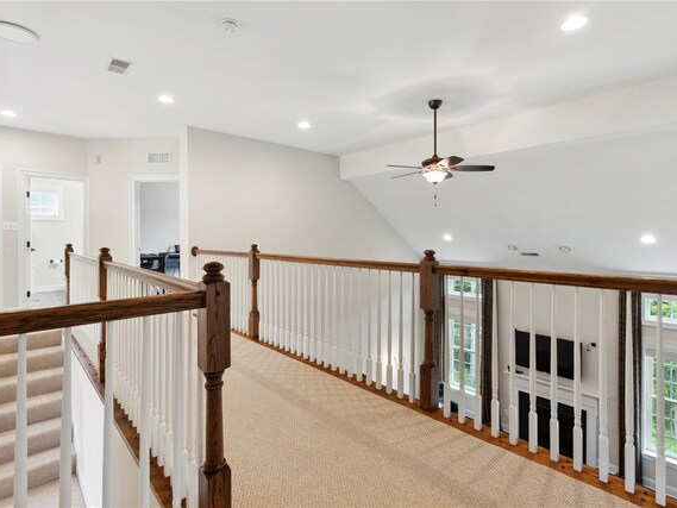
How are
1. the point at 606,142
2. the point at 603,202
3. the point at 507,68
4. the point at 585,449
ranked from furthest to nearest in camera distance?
1. the point at 585,449
2. the point at 603,202
3. the point at 606,142
4. the point at 507,68

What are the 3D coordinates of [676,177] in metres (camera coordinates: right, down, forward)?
(4.06, -0.92, 4.52)

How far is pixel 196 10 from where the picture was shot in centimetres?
259

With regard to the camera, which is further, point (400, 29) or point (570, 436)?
point (570, 436)

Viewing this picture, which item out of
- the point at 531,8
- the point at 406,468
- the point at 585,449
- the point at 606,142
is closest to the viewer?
the point at 406,468

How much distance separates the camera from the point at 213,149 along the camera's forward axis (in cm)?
535

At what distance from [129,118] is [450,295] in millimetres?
7623

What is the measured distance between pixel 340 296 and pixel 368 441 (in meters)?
1.46

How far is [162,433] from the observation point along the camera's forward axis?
5.87ft

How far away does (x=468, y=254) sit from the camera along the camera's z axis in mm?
8538

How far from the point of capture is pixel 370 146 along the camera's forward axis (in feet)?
20.6

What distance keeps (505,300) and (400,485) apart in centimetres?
717

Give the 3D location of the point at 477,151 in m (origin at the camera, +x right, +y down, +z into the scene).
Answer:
(1.87, -1.38, 5.04)

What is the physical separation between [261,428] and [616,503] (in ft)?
6.05

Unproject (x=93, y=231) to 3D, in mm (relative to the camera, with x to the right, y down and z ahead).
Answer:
(-3775, -347, 5739)

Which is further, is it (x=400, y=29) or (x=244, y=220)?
(x=244, y=220)

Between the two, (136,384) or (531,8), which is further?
(531,8)

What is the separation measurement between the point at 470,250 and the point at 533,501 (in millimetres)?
7045

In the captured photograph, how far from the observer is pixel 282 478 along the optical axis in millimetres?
1859

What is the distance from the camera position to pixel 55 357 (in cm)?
430

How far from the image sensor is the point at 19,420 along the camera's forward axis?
1.01 metres

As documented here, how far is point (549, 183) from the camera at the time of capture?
18.0 ft

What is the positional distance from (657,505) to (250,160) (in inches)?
220
